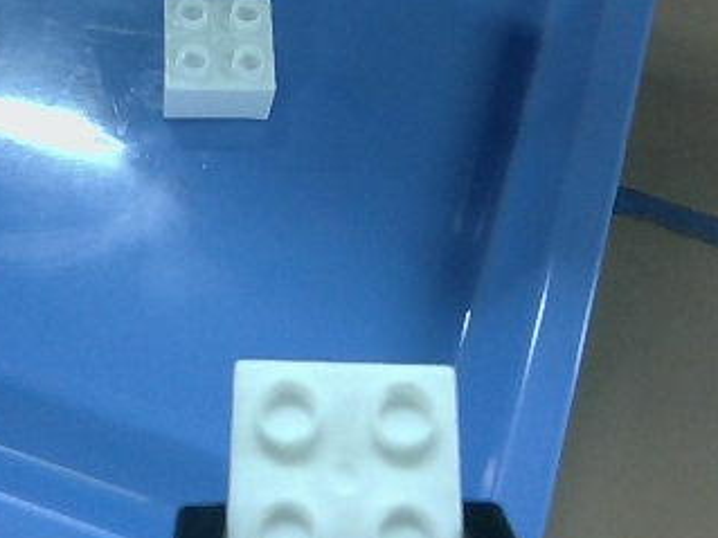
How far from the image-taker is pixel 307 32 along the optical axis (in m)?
0.328

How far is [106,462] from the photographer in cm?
27.5

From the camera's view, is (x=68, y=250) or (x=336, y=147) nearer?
(x=68, y=250)

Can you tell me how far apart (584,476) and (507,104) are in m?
0.114

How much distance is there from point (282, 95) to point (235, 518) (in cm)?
19.7

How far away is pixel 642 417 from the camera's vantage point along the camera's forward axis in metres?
0.308

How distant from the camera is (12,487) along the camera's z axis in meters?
0.252

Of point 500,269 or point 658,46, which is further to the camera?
point 658,46

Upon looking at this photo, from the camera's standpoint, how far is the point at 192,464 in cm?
27.9

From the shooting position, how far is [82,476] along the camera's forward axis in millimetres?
272

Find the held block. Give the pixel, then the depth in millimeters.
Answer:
(347, 507), 144 millimeters

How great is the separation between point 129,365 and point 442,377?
0.153 m

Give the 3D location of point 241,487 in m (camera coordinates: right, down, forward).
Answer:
(-0.016, 0.029, 0.143)

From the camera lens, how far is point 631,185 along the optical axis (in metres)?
0.332

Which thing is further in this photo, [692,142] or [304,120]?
[692,142]

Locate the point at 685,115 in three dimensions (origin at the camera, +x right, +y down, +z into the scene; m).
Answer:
(0.104, -0.049, 0.343)

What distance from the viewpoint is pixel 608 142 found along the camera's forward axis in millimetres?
299

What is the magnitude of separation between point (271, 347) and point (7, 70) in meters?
0.116
